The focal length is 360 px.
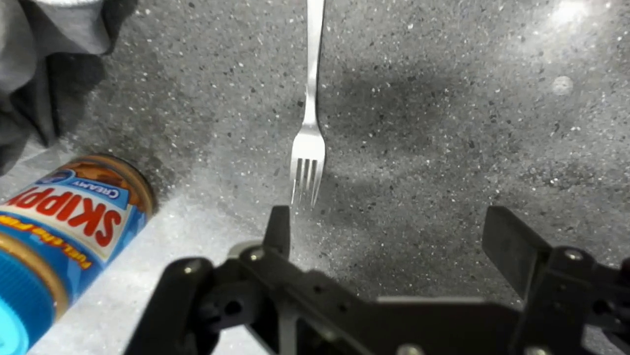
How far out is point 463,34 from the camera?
208 mm

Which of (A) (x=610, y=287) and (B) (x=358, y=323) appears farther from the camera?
(A) (x=610, y=287)

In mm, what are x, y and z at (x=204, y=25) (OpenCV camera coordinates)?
(-71, -95, 226)

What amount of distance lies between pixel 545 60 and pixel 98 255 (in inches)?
11.54

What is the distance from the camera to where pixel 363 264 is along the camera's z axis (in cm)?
29.2

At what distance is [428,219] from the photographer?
26.5 cm

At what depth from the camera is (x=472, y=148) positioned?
0.237 meters

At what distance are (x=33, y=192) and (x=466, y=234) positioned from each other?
11.35 inches

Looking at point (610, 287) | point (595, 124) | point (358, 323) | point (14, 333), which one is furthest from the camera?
point (595, 124)

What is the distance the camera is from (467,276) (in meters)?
0.284

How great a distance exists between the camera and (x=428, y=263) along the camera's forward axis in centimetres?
28.3

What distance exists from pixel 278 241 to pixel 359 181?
0.461ft

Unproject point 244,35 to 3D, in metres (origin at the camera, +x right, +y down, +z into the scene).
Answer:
(-0.046, -0.089, 0.225)

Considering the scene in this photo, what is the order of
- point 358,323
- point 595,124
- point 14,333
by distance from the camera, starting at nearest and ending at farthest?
1. point 358,323
2. point 14,333
3. point 595,124

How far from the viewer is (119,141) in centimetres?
27.1

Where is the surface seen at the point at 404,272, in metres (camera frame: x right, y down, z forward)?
(0.070, 0.076, 0.291)

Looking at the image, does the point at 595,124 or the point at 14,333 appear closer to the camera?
the point at 14,333

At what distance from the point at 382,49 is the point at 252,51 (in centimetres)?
8.1

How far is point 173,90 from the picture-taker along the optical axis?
0.248 metres

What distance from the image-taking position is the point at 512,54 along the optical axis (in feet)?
0.687

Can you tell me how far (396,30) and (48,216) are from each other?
228mm

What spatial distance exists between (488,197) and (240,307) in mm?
199

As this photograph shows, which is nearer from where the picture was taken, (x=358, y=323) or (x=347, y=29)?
(x=358, y=323)
